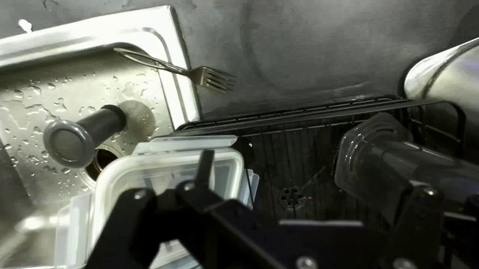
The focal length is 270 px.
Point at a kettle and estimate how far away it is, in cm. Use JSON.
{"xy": [445, 74], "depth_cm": 31.1}
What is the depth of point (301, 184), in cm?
38.6
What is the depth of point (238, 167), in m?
0.348
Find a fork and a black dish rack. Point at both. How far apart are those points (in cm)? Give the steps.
Fork: pixel (161, 67), depth ≈ 37.0 cm
Black dish rack: pixel (284, 117), depth ≈ 31.7 cm
Difference across the image ≈ 17.3 cm
Depth difference = 37.0 − 31.7 = 5.3 cm
Straight-line distance = √(difference across the image² + depth difference²) = √(17.3² + 5.3²) = 18.1 cm
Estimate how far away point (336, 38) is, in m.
0.338
